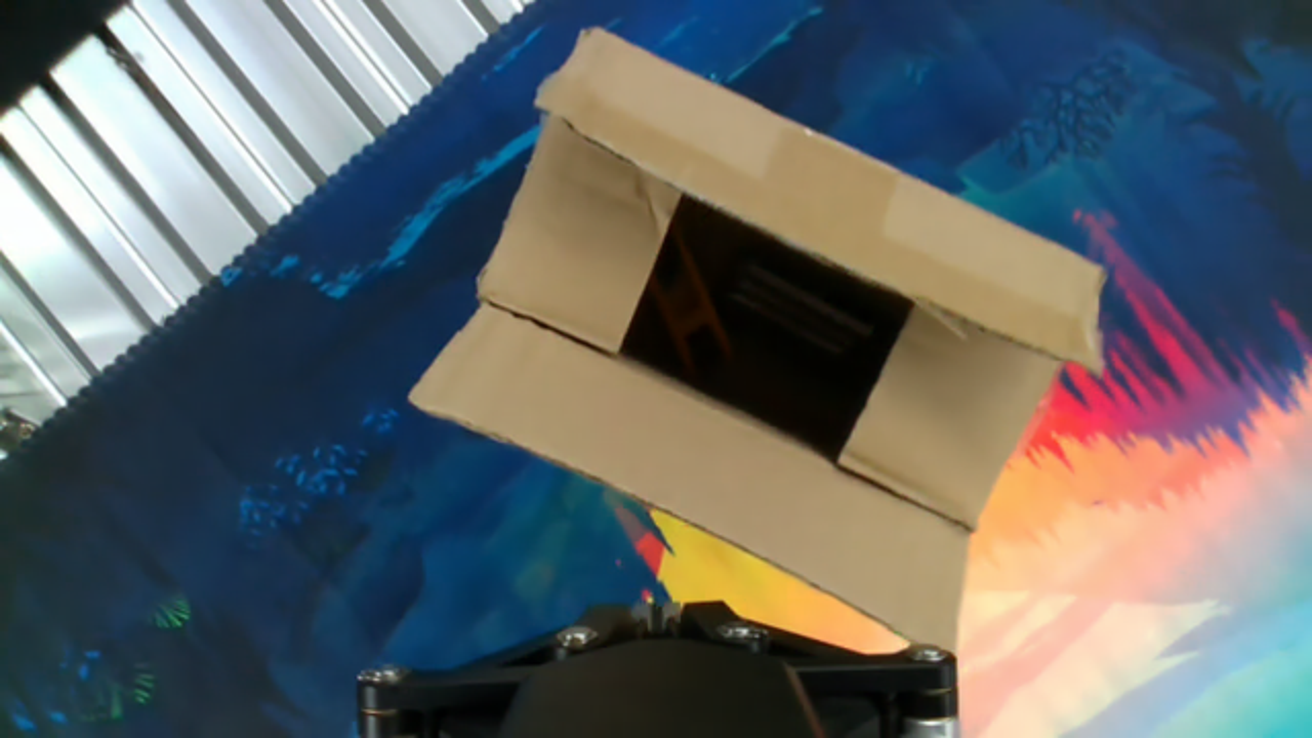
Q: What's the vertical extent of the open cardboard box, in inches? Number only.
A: 7.1
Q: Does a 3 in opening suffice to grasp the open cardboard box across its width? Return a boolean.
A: false
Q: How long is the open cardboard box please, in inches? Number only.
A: 8.1
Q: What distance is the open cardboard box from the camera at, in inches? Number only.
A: 18.1
